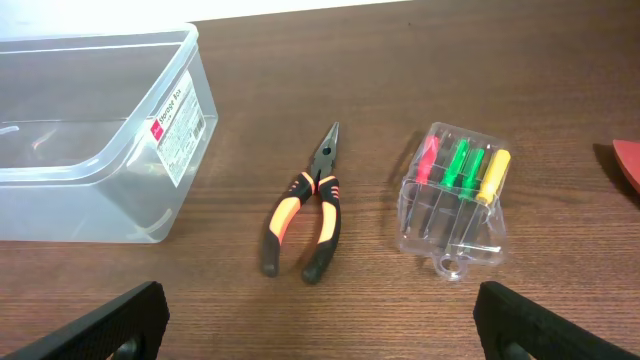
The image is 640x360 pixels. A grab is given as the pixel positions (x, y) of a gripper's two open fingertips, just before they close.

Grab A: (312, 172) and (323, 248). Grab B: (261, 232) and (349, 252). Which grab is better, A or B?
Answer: B

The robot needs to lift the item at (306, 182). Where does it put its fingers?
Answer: [[285, 185], [354, 195]]

